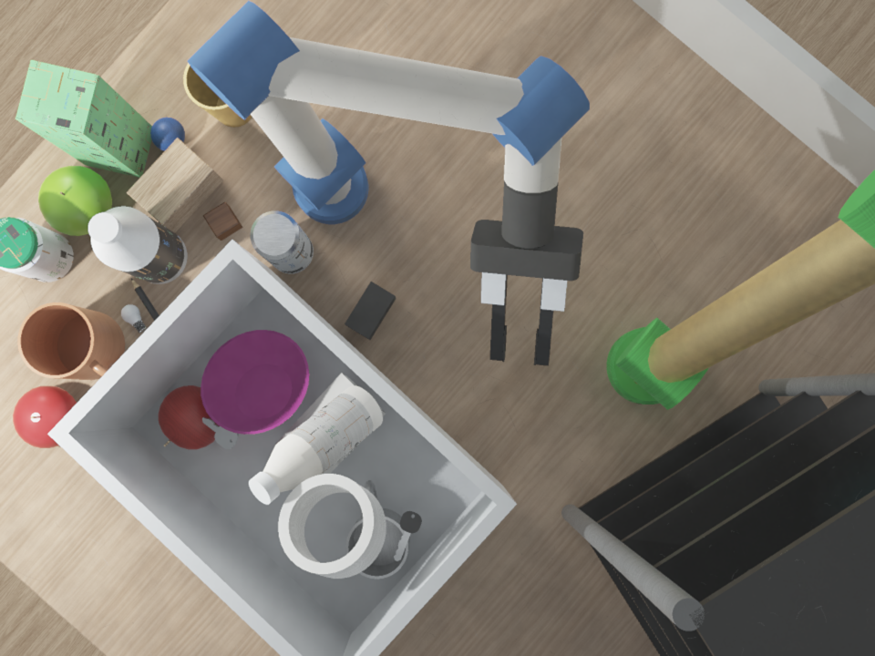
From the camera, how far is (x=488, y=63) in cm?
127.3

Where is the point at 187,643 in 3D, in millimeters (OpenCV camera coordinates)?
(-291, 368, 1227)

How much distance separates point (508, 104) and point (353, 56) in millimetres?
141

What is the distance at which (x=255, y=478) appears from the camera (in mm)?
1030

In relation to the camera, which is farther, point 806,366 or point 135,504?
point 806,366

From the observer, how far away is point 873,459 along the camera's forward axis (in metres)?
0.802

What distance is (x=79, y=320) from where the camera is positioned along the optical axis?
1.248m

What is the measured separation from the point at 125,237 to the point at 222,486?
1.080ft

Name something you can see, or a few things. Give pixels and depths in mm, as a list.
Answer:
- bottle (138, 245): 1091 mm
- block (370, 311): 1219 mm

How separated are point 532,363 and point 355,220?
0.272 metres

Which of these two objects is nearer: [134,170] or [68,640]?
[134,170]

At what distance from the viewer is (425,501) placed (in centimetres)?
123.5

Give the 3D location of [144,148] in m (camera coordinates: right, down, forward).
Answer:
(-0.347, -0.212, 1.247)

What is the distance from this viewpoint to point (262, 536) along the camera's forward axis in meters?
1.232

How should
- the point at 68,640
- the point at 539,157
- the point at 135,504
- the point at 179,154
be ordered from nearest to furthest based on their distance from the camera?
the point at 539,157
the point at 135,504
the point at 179,154
the point at 68,640

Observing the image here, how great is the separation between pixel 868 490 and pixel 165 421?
73.4 cm

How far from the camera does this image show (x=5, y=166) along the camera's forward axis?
204.9cm

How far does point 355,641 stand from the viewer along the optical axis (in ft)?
3.676
